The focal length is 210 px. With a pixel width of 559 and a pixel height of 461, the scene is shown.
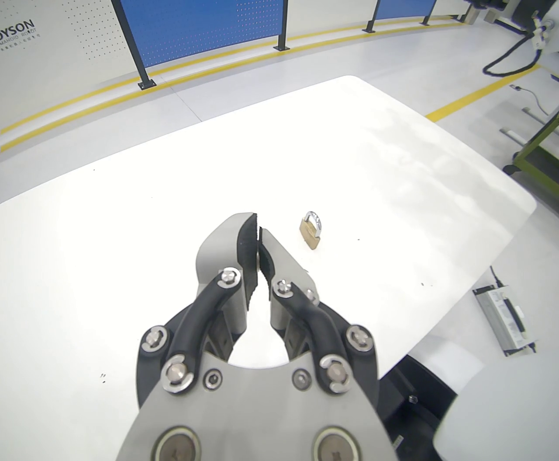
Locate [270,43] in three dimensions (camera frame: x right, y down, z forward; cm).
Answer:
(6.4, -206.0, 216.5)

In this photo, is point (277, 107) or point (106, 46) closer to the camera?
point (277, 107)

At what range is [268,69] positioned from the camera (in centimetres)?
189.9

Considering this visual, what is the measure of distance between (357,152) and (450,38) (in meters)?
4.147

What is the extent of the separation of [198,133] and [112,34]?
1.838 m

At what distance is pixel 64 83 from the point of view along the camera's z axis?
145.0 centimetres

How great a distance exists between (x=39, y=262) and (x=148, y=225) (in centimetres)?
18.8

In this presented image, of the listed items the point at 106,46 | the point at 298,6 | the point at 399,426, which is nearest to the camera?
the point at 399,426

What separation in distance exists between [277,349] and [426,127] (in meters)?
0.620

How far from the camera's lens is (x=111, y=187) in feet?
1.321

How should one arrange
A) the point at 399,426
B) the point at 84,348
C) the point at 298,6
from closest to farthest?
1. the point at 84,348
2. the point at 399,426
3. the point at 298,6

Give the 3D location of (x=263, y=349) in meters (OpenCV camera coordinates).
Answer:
(-0.001, 0.149, 0.263)

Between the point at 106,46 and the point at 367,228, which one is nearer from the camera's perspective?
the point at 367,228

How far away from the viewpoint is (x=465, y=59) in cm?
225.6

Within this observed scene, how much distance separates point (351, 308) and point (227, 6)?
2.501 meters

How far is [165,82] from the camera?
1.771 m

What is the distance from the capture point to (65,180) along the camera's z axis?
0.411m

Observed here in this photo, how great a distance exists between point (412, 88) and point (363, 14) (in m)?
1.570

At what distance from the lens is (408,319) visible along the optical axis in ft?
0.928

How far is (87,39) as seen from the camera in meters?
1.337

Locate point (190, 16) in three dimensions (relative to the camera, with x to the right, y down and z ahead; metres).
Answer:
(-0.604, -1.766, 1.576)

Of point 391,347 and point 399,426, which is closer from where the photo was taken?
point 391,347

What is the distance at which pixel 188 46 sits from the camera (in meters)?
1.740
